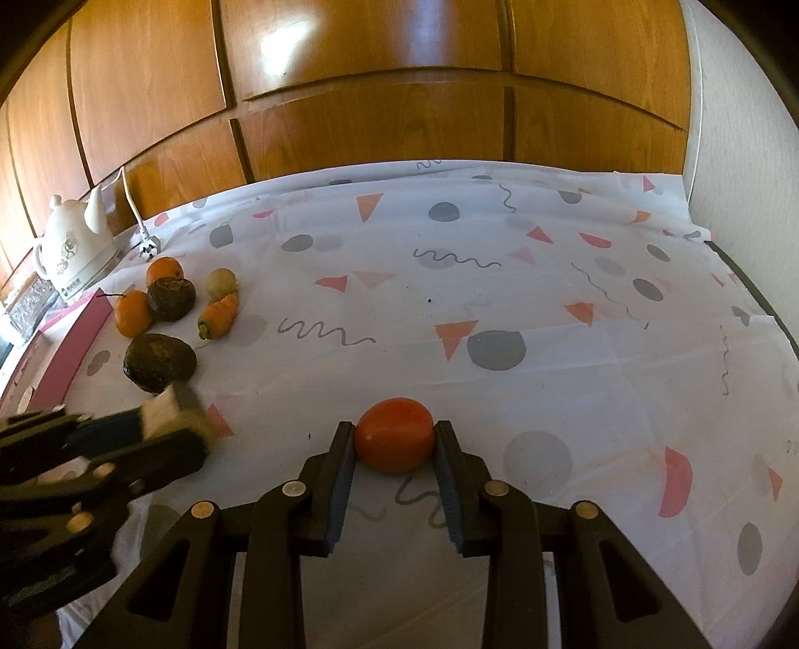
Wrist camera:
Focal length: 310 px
Seen from the camera, the carrot lies at a depth of 6.8 in.
The physical width of the red tomato comes out to 1.1 in.
